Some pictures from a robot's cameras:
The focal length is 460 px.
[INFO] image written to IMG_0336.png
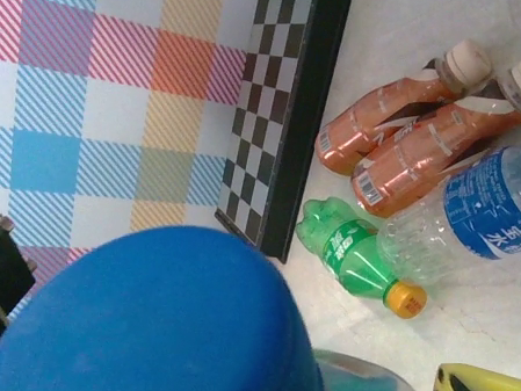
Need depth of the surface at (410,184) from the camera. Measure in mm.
Close to 346 millimeters.

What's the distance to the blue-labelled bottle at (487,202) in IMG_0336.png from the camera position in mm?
The blue-labelled bottle at (487,202) in IMG_0336.png sits about 268 millimeters away.

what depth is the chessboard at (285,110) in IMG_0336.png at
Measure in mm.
About 553 millimeters from the camera.

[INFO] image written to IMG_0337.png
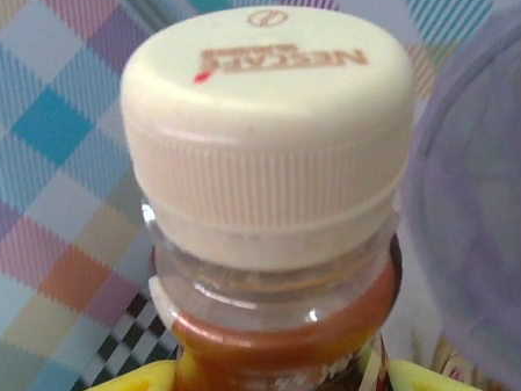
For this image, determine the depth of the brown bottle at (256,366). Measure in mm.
About 62 millimeters from the camera.

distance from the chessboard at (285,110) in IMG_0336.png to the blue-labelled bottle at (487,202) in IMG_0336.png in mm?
About 321 millimeters, straight-line.

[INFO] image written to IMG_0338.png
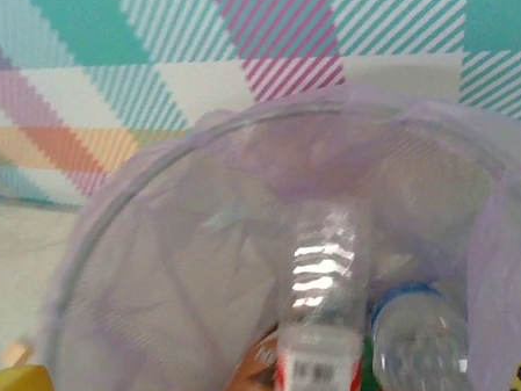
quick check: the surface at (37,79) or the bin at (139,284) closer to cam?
It's the bin at (139,284).

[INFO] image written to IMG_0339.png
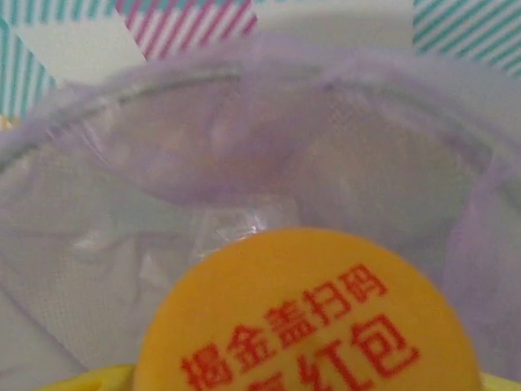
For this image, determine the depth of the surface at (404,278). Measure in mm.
Around 61 millimeters.

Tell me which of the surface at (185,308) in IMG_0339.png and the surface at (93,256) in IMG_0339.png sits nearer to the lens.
Looks like the surface at (185,308) in IMG_0339.png.

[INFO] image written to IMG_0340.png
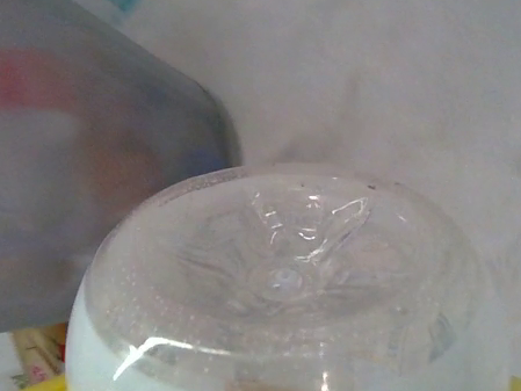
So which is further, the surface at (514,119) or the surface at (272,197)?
That's the surface at (514,119).

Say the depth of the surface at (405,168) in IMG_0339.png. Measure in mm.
I'd say 156 millimeters.

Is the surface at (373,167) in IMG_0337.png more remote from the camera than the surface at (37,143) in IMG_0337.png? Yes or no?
No

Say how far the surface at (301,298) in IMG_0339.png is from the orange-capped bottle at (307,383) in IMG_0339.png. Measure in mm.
Around 11 millimeters.

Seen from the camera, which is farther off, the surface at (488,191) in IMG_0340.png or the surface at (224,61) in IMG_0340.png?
Looks like the surface at (224,61) in IMG_0340.png.

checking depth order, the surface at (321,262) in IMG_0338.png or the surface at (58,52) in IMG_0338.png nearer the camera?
The surface at (321,262) in IMG_0338.png, by the look of it.

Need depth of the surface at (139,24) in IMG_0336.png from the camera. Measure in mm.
Estimated at 660 millimeters.

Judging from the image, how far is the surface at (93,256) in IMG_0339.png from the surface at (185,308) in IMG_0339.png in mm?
My estimate is 201 millimeters.

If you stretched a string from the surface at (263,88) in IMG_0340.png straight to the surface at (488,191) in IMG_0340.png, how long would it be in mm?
That's roughly 187 millimeters.

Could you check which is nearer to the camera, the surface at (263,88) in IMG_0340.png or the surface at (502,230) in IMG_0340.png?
The surface at (502,230) in IMG_0340.png, it seems.

